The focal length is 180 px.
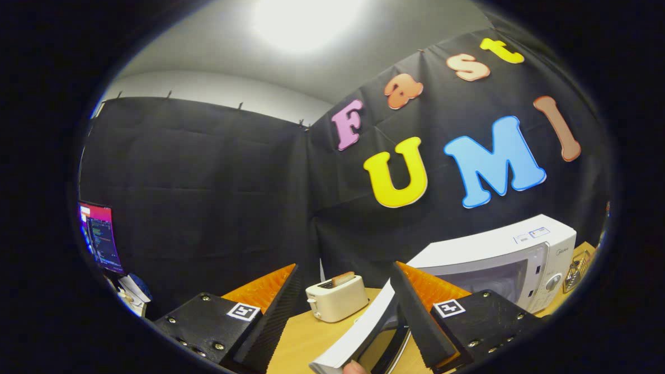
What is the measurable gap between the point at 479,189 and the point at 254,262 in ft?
3.379

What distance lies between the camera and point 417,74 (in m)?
0.690

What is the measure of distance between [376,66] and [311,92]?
3.130 ft

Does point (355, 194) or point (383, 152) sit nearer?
point (383, 152)

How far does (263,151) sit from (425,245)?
3.432ft

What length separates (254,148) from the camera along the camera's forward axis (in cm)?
102.8

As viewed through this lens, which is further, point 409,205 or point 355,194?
point 355,194

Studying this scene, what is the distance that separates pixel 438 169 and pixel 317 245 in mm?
812

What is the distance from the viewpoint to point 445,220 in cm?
57.4

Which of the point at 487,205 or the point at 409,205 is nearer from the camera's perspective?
the point at 487,205

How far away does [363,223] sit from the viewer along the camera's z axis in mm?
864

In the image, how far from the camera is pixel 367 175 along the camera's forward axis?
88.0 centimetres

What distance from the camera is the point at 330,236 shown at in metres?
1.011

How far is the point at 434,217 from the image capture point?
608 millimetres

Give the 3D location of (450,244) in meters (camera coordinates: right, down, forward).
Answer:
(0.349, 0.195, 0.438)

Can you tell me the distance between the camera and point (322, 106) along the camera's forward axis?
231.6cm

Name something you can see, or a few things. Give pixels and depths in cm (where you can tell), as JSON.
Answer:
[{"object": "wooden table", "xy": [301, 342]}, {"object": "microwave", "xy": [503, 253]}, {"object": "toaster", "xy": [336, 297], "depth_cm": 46.6}, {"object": "lit screen", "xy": [100, 236]}]

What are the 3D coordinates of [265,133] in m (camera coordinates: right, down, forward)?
(-0.447, -0.411, 1.123)
